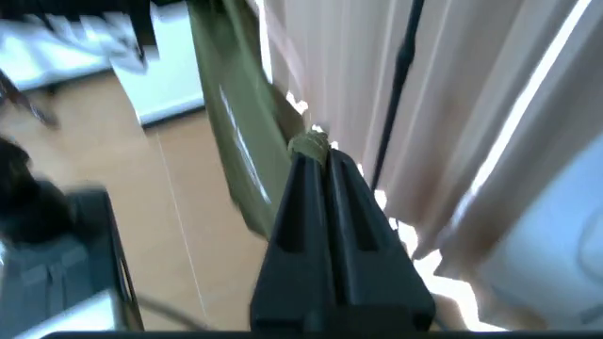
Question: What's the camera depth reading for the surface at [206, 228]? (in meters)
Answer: 1.27

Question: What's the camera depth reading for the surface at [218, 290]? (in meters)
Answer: 1.09

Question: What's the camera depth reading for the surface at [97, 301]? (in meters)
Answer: 0.37

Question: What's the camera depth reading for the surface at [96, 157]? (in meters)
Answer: 1.63

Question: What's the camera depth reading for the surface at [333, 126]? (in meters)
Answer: 1.35

